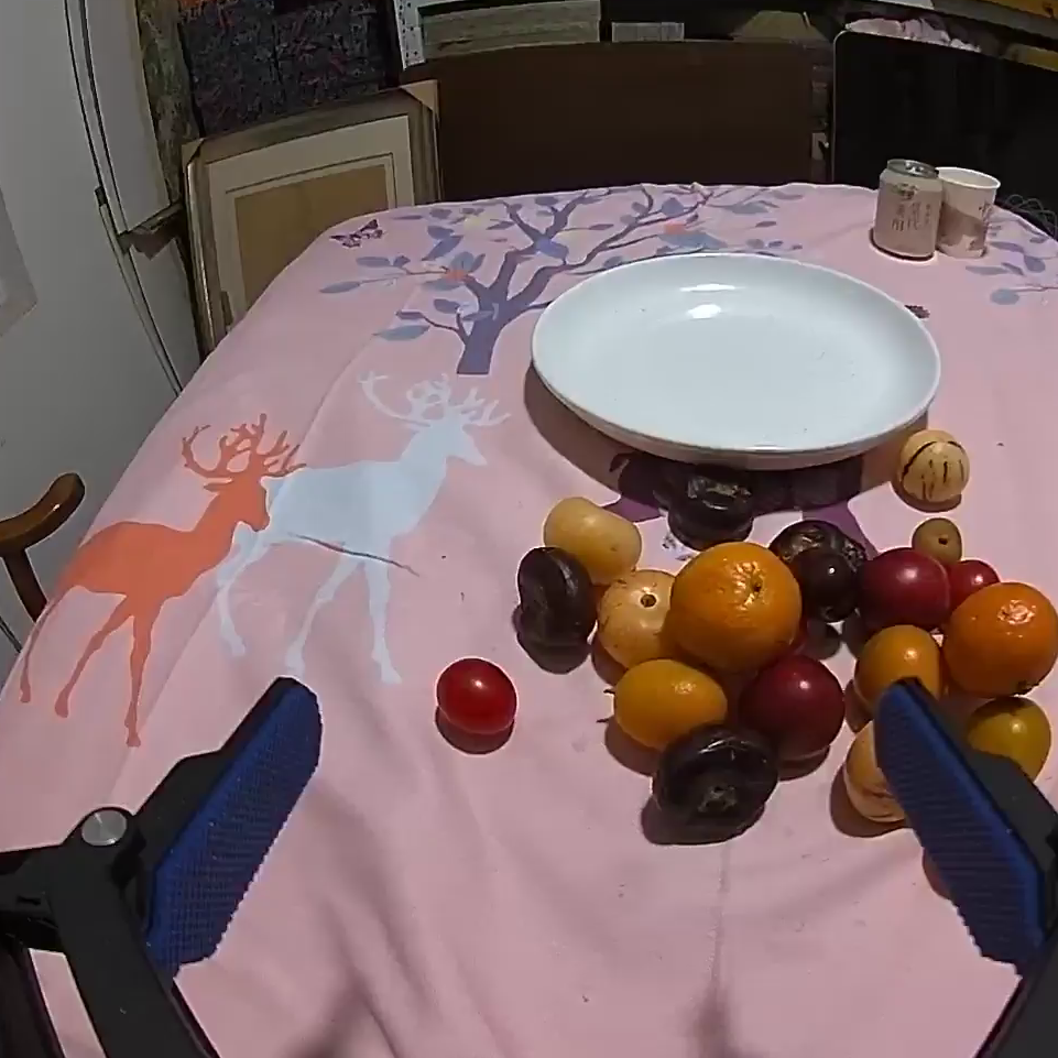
Which way could the red cherry tomato at pixel (479, 704) slide in the image and risk hitting the paper cup, left or right?
right

Starting at the red cherry tomato at pixel (479, 704) in the picture, which direction, left or right, leads horizontally to the paper cup?
right

Which side of the image centre has room free of the white plate at pixel (748, 360), left or right?
left

Where, left or right, would the white plate at pixel (748, 360) be in a top-bottom flipped copy of the picture?
right

